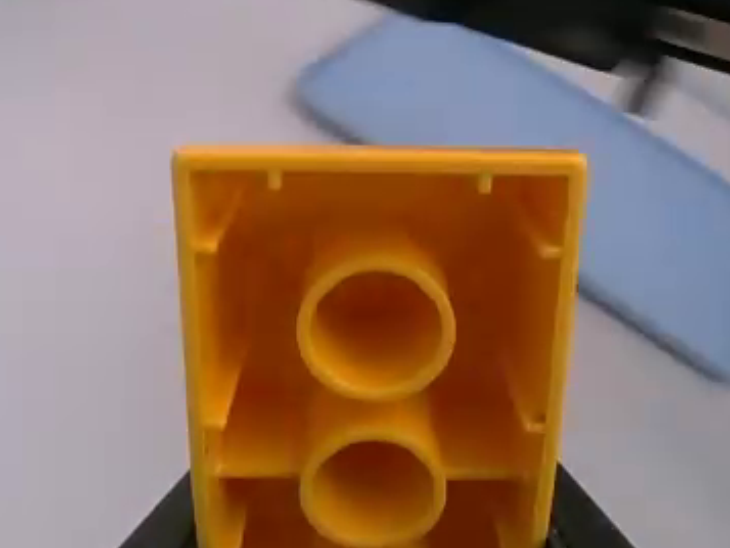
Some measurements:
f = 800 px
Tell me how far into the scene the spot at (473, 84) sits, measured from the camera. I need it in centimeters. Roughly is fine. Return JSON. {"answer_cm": 68}
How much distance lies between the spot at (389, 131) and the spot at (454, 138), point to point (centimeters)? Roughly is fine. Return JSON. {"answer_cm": 6}
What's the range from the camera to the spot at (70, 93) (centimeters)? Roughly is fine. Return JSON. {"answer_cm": 48}
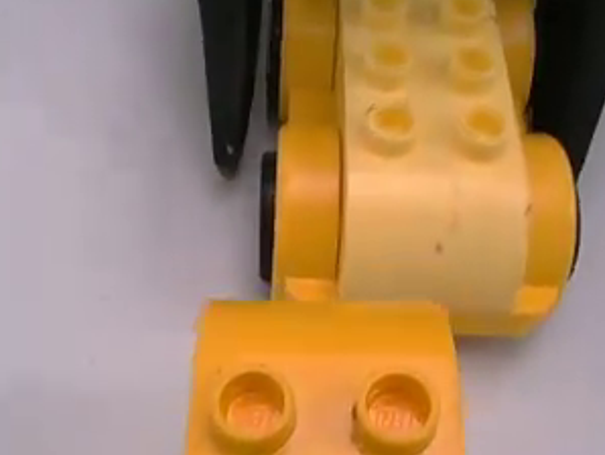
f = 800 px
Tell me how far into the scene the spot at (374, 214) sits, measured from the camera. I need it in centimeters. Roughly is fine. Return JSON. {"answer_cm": 13}
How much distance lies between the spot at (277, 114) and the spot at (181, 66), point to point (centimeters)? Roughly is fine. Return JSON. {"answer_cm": 3}
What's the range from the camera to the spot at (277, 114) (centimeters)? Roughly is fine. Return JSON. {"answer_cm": 19}
